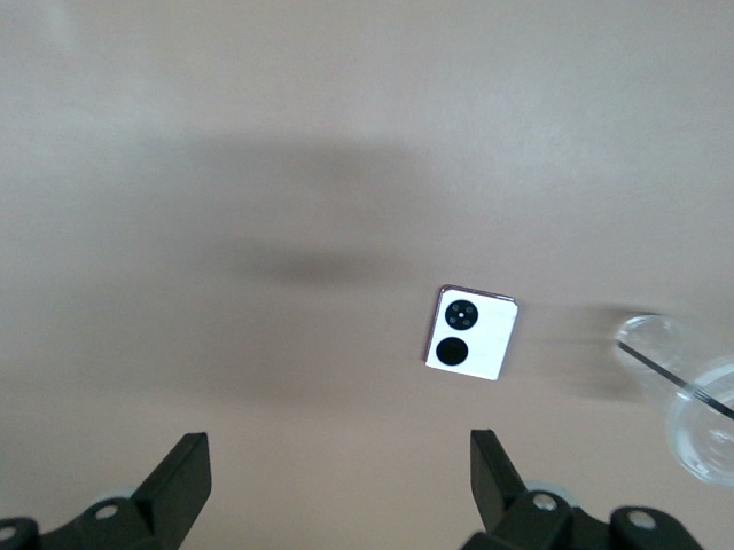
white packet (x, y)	Not visible.
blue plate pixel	Not in the image.
phone (x, y)	(479, 335)
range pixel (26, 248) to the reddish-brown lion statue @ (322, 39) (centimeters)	Reddish-brown lion statue not found.
